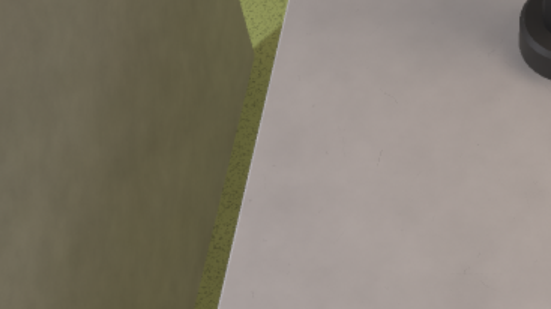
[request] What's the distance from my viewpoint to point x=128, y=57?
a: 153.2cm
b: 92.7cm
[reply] a
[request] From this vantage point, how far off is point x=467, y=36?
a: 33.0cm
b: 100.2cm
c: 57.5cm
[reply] b
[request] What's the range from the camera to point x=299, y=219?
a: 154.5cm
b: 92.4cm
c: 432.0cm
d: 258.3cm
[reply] b
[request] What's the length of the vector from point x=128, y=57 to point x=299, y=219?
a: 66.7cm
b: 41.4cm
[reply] a
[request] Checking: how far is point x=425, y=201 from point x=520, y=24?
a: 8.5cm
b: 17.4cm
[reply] b
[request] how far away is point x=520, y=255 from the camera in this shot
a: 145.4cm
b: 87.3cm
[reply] b
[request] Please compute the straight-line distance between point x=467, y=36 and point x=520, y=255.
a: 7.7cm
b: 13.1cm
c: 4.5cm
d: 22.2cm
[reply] d
